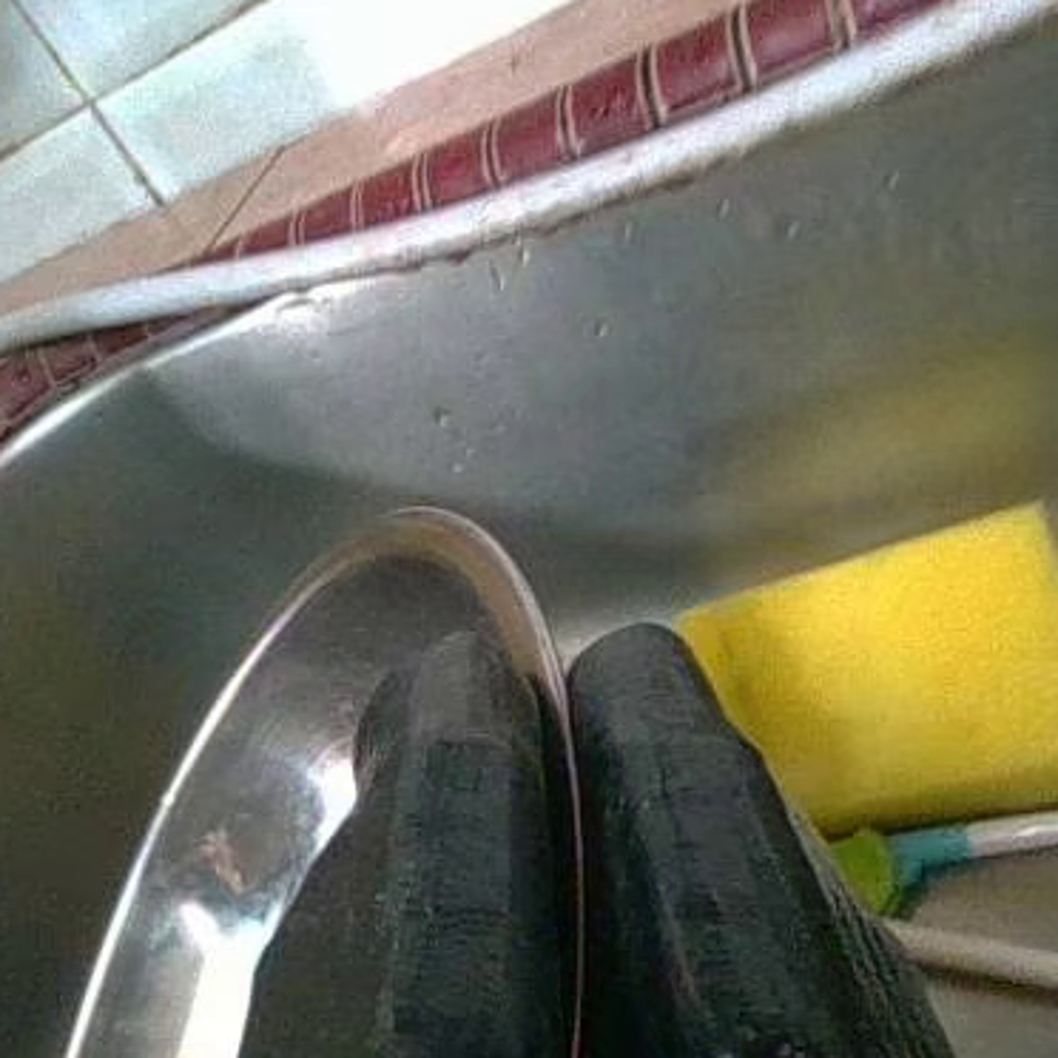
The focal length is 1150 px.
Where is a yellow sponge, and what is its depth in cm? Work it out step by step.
Pixel: (908, 675)
Endpoints: (861, 557), (943, 821)
Size in the image = sqrt((943 - 861)**2 + (821 - 557)**2) = 276 px
Real size ~ 6.3 cm
Depth = focal length * real size / size in the image = 1150 * 6.3 / 276 = 26.2 cm
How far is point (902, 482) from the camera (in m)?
0.261
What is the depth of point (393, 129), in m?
0.296
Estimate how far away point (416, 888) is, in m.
0.064
